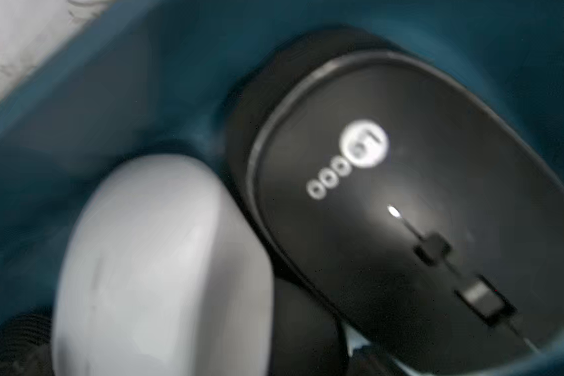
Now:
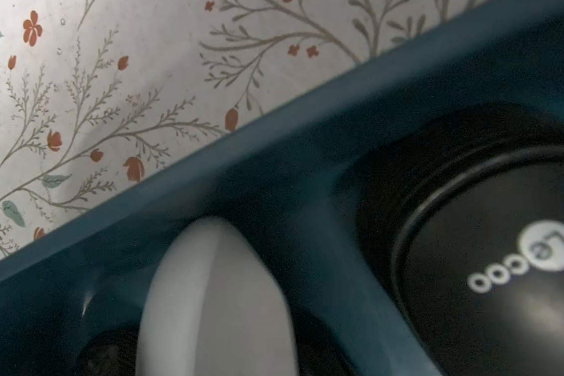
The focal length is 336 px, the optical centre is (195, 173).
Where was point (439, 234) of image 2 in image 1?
[281, 151]
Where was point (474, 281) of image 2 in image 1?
[312, 188]
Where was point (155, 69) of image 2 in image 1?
[25, 34]
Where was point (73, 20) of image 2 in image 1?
out of view
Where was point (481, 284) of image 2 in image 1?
[317, 190]
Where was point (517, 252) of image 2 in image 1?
[340, 154]
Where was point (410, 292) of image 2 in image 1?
[266, 211]
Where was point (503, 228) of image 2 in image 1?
[330, 134]
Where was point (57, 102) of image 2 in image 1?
out of view
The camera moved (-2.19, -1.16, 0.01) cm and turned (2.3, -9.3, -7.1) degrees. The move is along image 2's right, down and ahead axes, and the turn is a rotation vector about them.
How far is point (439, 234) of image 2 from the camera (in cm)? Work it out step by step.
Same point in image 1: (281, 151)
Lens distortion: small
With the camera's turn undone = (281, 151) rotated by (-2.3, 9.3, 7.1) degrees = (343, 179)
Parallax in x = 343 - 439 = -96 px
Pixels from centre = 343 - 195 = 148 px
Depth = (focal length * move right - pixels from centre * move ahead) / parallax = (336 * (-2.19) - 148 * 0.01) / (-96) = (-735.84 - 1.48) / (-96) = -737.32 / (-96) = 7.7 cm
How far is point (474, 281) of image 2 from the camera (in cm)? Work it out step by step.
Same point in image 1: (312, 188)
Lens distortion: small, but non-square pixels can throw off triangulation
Estimated depth ~ 7.5 cm
